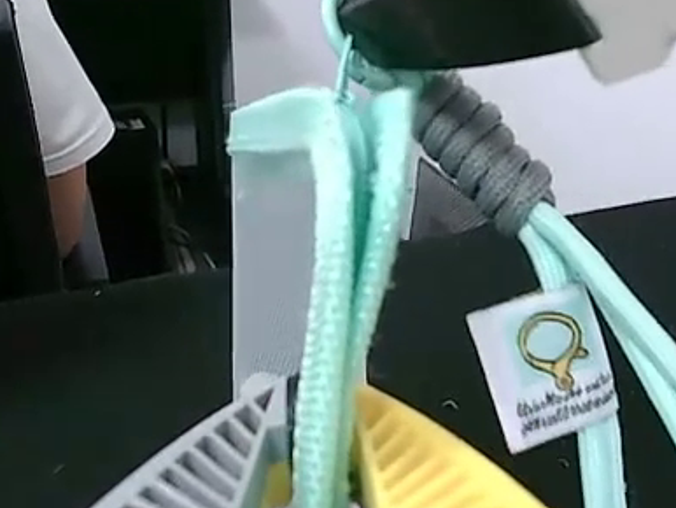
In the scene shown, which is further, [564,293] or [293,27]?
[293,27]

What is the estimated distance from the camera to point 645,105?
3.489 feet

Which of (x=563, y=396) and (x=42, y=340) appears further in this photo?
(x=42, y=340)

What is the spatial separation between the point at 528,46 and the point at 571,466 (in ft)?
0.963

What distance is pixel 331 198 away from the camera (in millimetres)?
119

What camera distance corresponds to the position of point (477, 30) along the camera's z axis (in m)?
0.133

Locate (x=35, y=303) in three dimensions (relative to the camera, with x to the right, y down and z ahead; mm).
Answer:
(-183, 30, 488)

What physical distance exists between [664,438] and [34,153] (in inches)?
18.17

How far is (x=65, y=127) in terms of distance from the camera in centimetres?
65.1

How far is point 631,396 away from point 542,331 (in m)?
0.303

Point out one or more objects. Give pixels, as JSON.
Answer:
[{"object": "pull cord", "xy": [603, 489]}, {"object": "translucent pouch", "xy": [291, 251]}]

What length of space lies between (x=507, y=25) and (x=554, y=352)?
0.061m

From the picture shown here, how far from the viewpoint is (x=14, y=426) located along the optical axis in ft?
1.312

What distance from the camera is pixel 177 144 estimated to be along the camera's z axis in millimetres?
2029

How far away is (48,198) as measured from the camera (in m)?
0.629

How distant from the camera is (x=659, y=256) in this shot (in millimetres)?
547

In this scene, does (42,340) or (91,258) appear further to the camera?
(91,258)

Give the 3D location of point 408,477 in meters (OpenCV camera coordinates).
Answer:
(0.009, 0.029, 0.103)
